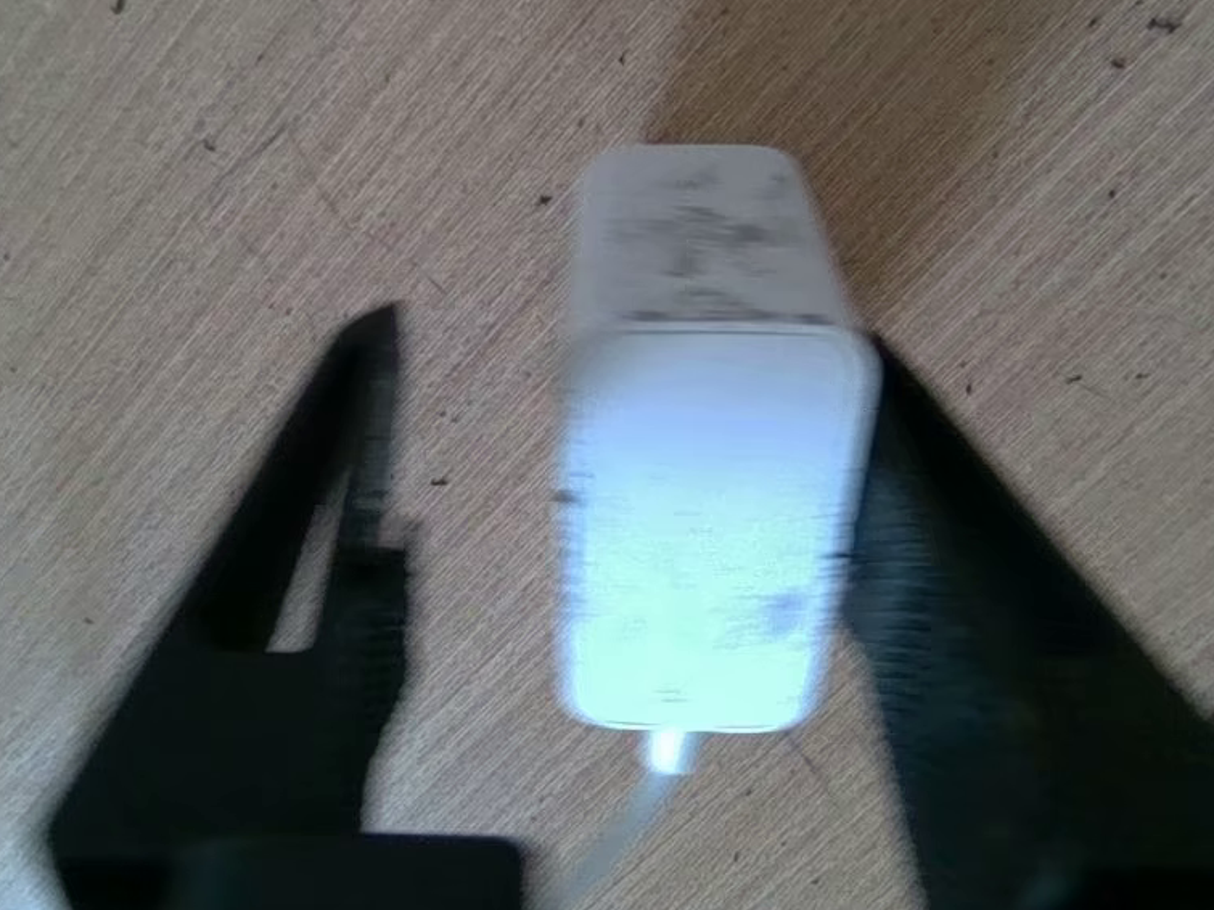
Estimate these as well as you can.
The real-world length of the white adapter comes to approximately 0.072 m.
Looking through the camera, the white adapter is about 0.097 m away.
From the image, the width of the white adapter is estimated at 0.030 m.
